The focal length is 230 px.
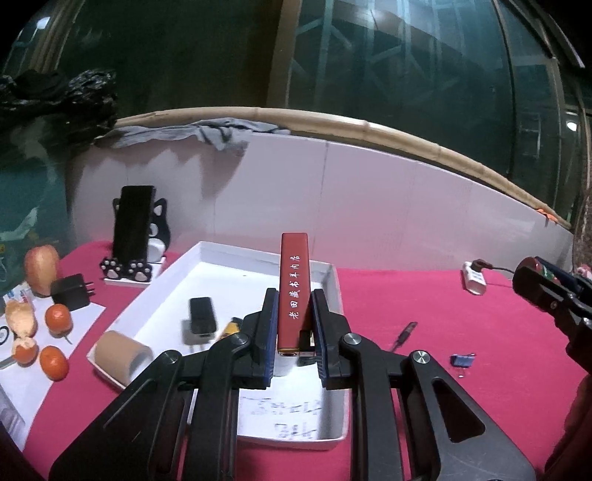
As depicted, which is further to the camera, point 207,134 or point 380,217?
point 380,217

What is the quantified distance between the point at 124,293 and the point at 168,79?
0.51m

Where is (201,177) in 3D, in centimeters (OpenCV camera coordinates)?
(-16.4, -11.6, 37.6)

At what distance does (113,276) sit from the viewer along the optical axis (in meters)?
0.28

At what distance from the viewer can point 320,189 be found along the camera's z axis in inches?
15.94

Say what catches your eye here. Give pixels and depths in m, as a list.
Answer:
- white tray (335, 292): 0.326 m
- slim red bar (293, 292): 0.115 m

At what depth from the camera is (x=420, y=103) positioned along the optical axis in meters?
0.55

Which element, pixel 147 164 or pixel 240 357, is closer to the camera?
pixel 240 357

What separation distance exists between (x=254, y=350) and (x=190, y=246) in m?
0.40

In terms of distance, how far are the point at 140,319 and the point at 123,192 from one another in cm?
23.1

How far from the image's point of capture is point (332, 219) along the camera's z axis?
0.43 m

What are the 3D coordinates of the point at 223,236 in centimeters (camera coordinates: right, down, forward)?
(-13.2, -0.9, 42.1)

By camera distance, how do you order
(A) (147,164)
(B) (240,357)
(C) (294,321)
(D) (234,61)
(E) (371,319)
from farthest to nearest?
(D) (234,61)
(A) (147,164)
(E) (371,319)
(C) (294,321)
(B) (240,357)

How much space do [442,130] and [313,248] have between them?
0.63m

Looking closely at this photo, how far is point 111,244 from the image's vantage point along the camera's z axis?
15.28 inches

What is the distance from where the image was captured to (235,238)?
1.391ft

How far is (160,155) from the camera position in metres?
0.35

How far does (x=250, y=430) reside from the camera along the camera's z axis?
149 millimetres
